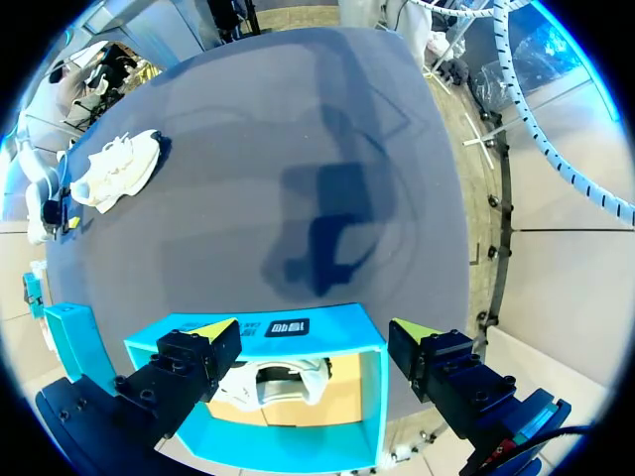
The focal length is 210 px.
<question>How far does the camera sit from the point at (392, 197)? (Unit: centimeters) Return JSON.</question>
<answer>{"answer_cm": 32.7}</answer>
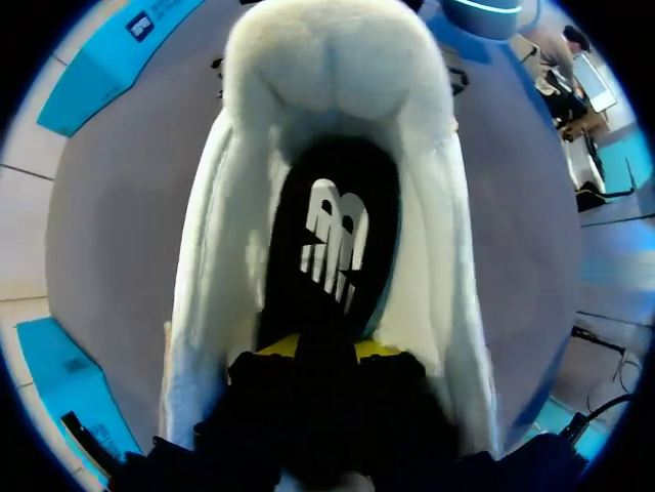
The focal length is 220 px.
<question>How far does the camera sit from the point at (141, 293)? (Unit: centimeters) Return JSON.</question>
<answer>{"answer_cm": 13.7}</answer>
